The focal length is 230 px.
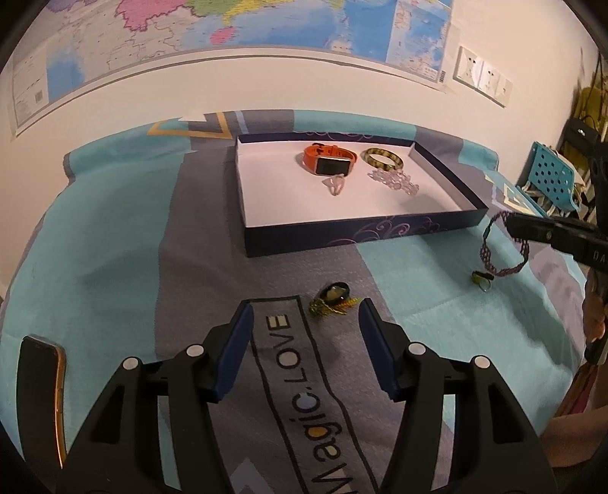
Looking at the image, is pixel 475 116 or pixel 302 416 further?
pixel 475 116

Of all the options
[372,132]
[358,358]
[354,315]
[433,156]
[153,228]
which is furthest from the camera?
[372,132]

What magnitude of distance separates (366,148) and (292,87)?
6.15 inches

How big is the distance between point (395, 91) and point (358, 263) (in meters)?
0.366

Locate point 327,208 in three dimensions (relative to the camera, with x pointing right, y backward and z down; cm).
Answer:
(2.1, -23.2, -3.7)

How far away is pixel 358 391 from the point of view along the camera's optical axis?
0.119 m

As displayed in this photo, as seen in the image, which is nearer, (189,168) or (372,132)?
(189,168)

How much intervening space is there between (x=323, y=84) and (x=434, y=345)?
0.391 metres

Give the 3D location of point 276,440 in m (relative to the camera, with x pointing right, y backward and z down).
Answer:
(-0.016, -0.094, 0.107)

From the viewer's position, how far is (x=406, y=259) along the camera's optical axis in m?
0.200

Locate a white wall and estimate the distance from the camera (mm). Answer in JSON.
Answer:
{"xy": [266, 87], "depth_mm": 306}

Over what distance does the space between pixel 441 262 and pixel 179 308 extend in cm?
23.1

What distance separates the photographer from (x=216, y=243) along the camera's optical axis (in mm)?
185

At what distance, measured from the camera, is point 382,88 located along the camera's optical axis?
13.45 inches

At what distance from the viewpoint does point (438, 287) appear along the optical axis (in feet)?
0.595

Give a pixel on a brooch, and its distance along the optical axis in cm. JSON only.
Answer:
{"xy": [333, 298], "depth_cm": 15.5}

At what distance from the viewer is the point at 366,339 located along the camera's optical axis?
0.332ft

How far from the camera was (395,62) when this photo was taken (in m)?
0.305

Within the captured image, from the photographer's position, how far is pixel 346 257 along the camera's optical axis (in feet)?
0.636
